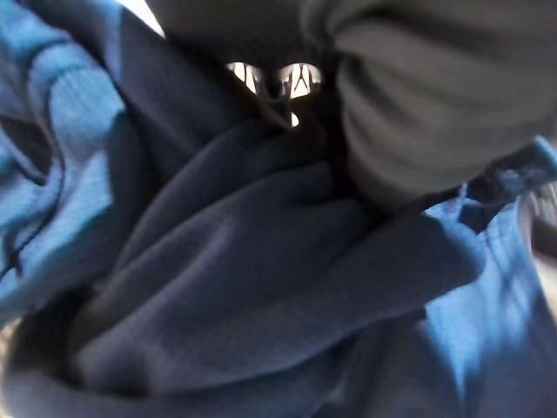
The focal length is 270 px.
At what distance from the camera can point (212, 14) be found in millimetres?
62

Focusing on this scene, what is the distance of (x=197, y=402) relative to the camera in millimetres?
64

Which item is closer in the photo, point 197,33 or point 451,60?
point 451,60

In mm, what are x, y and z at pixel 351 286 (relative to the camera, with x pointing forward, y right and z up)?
(67, 16, -15)

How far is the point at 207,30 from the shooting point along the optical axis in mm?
67

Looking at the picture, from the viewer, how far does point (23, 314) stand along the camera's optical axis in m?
0.08

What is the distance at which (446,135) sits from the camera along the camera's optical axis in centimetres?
5.8

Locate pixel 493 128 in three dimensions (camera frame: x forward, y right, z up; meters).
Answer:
(0.056, 0.042, 0.020)

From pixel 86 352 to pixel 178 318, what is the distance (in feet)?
0.09

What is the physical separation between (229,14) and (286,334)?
0.07m

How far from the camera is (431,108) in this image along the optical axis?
5.3cm

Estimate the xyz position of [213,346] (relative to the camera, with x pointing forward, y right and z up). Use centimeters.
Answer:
(6.7, -1.7, -3.0)

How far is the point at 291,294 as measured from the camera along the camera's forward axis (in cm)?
6.8

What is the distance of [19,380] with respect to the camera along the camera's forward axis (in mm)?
75

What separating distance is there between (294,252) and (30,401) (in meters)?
0.08

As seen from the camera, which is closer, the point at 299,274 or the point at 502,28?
the point at 502,28

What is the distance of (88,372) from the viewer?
7.0cm

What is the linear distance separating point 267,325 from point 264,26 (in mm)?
70

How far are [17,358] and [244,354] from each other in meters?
0.07
